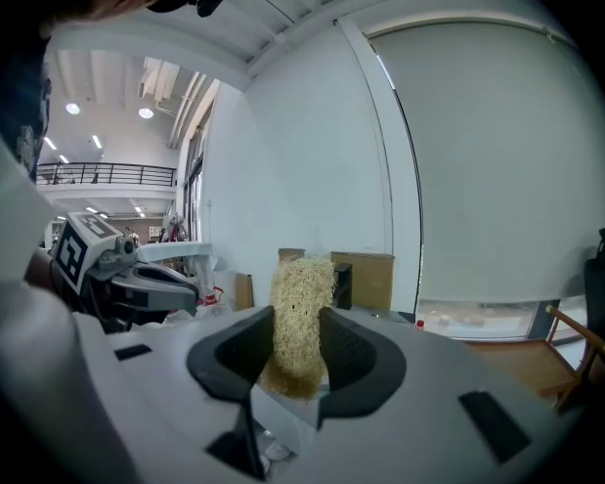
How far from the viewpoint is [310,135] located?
2.311 feet

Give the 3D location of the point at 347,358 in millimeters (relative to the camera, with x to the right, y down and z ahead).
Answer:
(26, 66, 70)

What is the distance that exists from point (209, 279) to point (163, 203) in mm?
5527

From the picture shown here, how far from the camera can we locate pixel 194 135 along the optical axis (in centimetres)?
368.9

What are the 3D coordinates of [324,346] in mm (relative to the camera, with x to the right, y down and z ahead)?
(16, 74, 92)

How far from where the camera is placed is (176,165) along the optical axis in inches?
160.93

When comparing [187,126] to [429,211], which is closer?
[429,211]

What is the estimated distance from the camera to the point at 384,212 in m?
0.518

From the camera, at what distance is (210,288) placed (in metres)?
1.132

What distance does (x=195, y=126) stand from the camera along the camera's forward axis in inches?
131.15

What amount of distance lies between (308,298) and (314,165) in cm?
74.2

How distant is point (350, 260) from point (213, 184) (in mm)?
1755

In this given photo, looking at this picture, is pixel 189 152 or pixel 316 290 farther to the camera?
pixel 189 152

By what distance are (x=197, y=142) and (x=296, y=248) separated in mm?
5133

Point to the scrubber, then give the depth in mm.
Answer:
[301,321], 99 mm

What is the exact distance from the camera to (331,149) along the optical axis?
0.636m

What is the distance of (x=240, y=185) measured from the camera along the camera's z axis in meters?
1.143

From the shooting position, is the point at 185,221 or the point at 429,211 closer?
the point at 429,211
